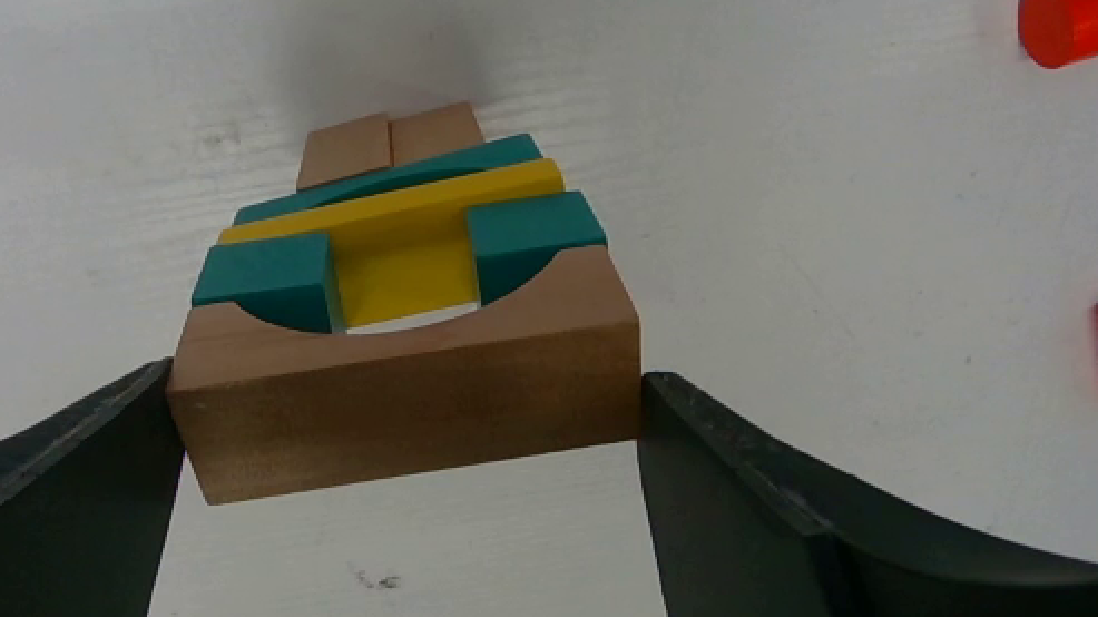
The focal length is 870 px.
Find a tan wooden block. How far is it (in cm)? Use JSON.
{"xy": [535, 373], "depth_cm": 13.7}
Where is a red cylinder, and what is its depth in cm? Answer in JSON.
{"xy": [1090, 12], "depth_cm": 23.8}
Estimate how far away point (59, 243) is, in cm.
26.9
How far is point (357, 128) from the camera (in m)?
0.251
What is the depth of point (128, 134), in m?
0.255
